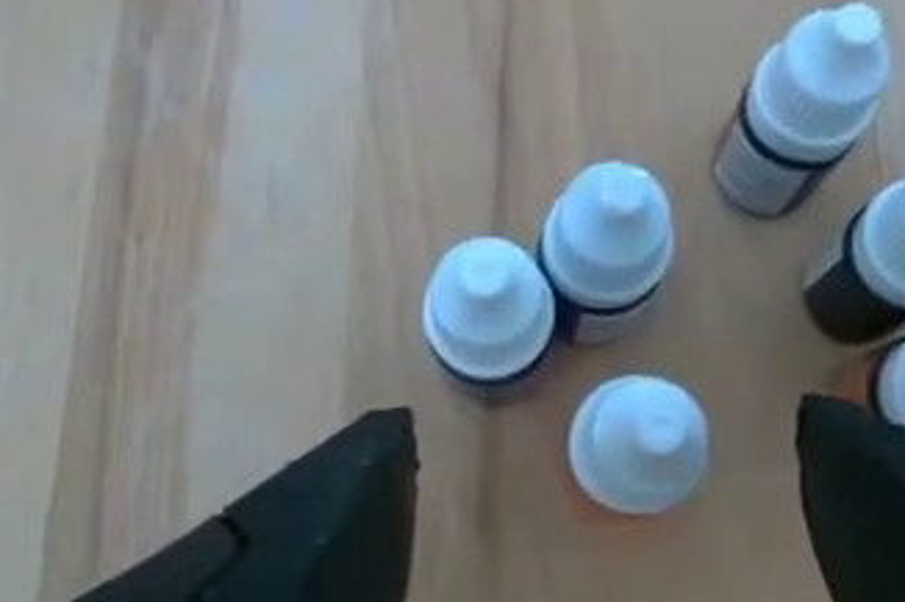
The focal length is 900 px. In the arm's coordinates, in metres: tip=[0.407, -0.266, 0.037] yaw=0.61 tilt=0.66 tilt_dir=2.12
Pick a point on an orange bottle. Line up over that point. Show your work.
Orange bottle: pixel (642, 442)
Spot straight below the gripper: (601, 424)
Error right in the image ~ 0.004 m
Error up in the image ~ -0.003 m
Image right, in the arm's axes = (cos(yaw), sin(yaw)) = (cos(0.61), sin(0.61)) = (0.820, 0.573)
Image up, in the arm's axes = (-sin(yaw), cos(yaw)) = (-0.573, 0.820)
Move = error right * image right + error up * image up = 0.004 * (0.820, 0.573) + (-0.003) * (-0.573, 0.820) = (0.005, 0.000) m
Target = tip + move = (0.407, -0.266) + (0.005, 0.000) = (0.412, -0.266) m
Length of the move = sqrt(0.005**2 + 0.000**2) = 0.005 m
Already lined up (within 0.02 m)? 0.005 < 0.02, so yes
